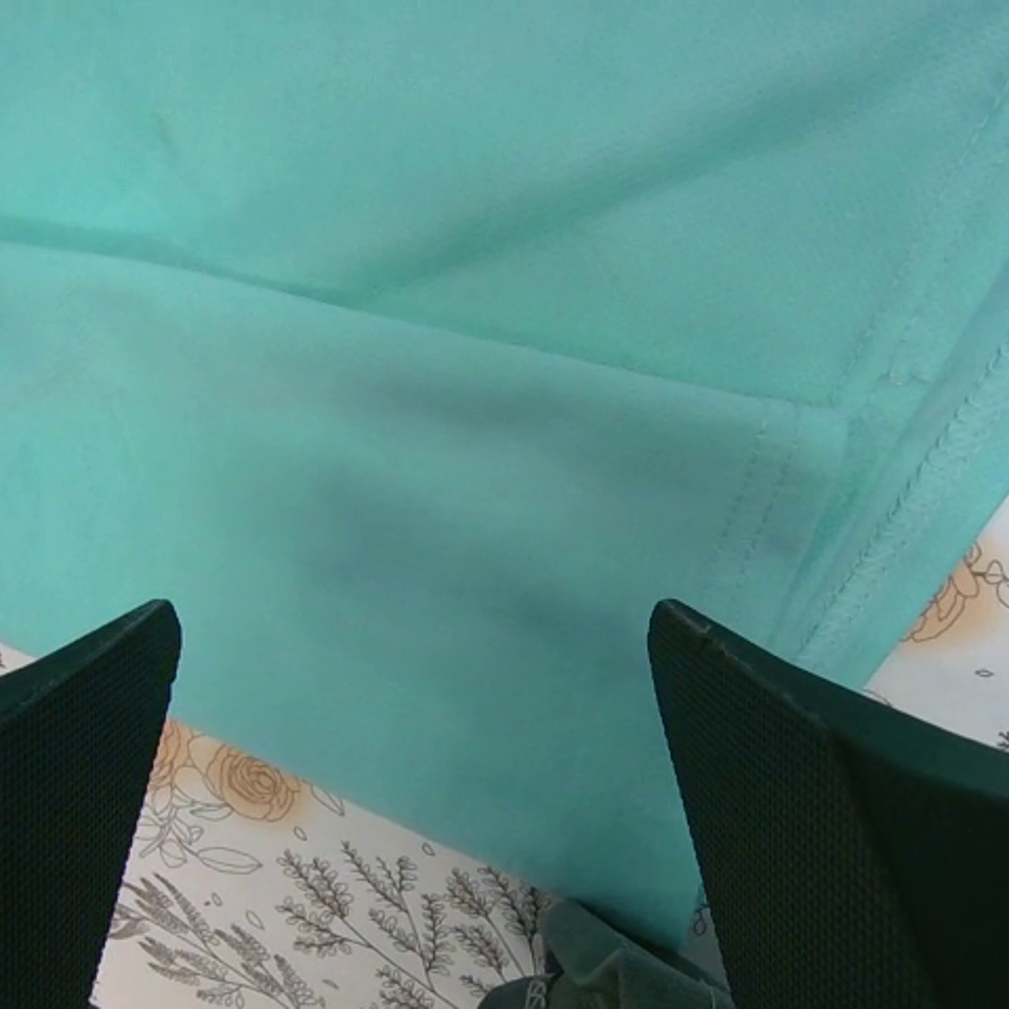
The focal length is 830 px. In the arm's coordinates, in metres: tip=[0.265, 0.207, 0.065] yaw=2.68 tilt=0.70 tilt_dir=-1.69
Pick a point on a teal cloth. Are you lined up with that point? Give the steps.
Teal cloth: at (406, 337)
Going straight down, the gripper lands at: (474, 548)
Offset right in the image: about -0.016 m
Offset up in the image: about 0.050 m
Image right, in the arm's axes = (cos(yaw), sin(yaw)) = (cos(2.68), sin(2.68)) = (-0.895, 0.445)
Image up, in the arm's axes = (-sin(yaw), cos(yaw)) = (-0.445, -0.895)
Move = offset right * image right + offset up * image up = -0.016 * (-0.895, 0.445) + 0.050 * (-0.445, -0.895) = (-0.008, -0.052) m
Target = tip + move = (0.265, 0.207) + (-0.008, -0.052) = (0.257, 0.155) m
Distance to move = sqrt((-0.008)^2 + (-0.052)^2) = 0.053 m
Lined up (within 0.02 m)? 0.053 >= 0.02, so no
